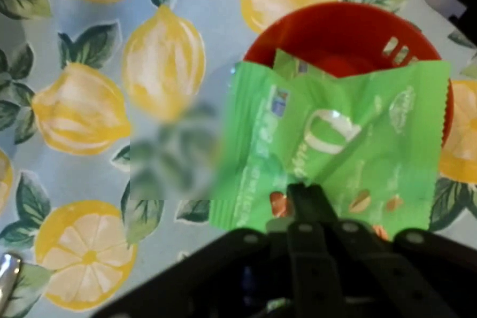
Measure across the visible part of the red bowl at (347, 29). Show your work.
True size ≈ 9.8 cm
Edge pixels: (255, 39), (427, 39)
Size in pixels = 427 - 255 = 172 px
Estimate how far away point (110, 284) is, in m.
0.28
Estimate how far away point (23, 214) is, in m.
0.29
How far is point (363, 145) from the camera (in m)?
0.16
